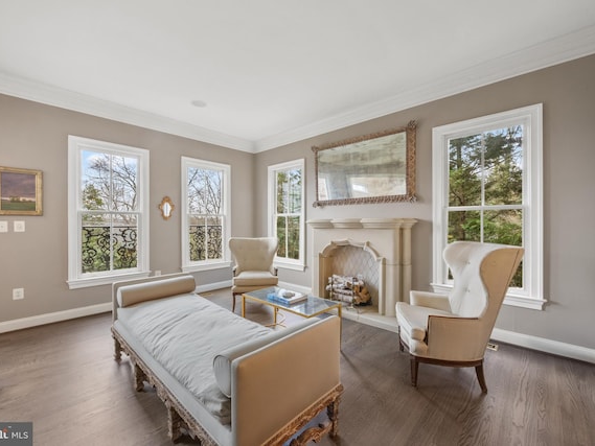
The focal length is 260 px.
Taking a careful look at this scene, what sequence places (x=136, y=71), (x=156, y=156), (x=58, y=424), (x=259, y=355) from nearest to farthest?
(x=259, y=355), (x=58, y=424), (x=136, y=71), (x=156, y=156)

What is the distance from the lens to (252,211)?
5310 millimetres

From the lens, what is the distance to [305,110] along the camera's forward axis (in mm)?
3766

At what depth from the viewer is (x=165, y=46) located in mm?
2368

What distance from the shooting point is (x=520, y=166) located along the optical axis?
265 cm

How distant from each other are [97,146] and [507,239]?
496 centimetres

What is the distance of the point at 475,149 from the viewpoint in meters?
2.91

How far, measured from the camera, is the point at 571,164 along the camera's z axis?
235cm

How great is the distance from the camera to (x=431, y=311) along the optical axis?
2321 millimetres

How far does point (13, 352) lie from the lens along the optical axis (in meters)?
2.40

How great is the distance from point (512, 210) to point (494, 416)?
6.31 feet

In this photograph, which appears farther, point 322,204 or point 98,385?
point 322,204

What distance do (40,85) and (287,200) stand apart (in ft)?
11.4

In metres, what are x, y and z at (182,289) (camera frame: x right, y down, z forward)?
(-1.13, 0.65, 2.57)

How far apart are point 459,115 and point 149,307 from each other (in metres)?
3.63

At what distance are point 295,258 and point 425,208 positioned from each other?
230 centimetres

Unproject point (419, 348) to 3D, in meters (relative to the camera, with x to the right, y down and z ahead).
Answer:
(0.88, 0.91, 1.92)

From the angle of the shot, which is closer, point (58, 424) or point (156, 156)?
point (58, 424)

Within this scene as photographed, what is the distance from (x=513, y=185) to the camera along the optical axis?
2683mm

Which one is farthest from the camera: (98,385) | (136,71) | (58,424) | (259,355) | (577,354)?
(136,71)

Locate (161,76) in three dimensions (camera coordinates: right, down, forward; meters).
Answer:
(-1.48, -1.59, 2.86)

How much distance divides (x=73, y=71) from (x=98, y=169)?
1.20 m

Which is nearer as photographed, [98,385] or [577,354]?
[98,385]
